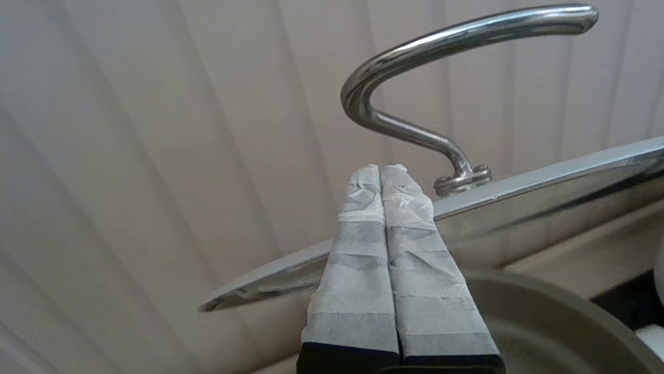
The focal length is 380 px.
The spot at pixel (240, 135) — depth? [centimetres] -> Depth: 36.7 centimetres.
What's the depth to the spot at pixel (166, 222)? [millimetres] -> 388 millimetres, roughly.
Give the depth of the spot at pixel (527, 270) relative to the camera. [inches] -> The depth is 21.4 inches.
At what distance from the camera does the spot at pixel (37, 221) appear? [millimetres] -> 352 millimetres from the camera.
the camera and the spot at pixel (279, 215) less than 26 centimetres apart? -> No.
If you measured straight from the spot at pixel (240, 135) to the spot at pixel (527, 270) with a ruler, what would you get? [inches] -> Approximately 17.7 inches.
